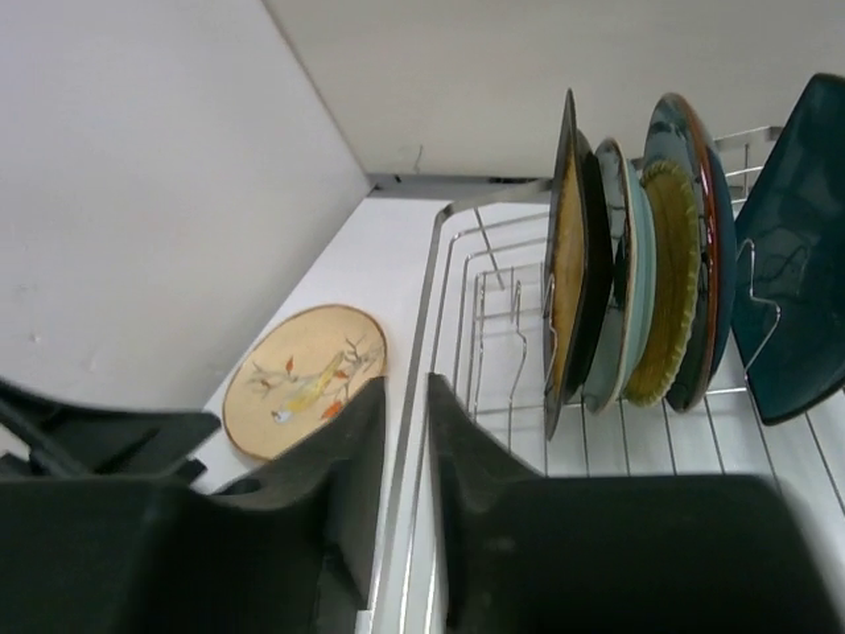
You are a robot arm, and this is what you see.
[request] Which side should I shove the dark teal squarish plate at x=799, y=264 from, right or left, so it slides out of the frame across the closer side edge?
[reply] Left.
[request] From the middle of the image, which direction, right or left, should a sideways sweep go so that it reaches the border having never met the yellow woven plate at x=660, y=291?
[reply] Left.
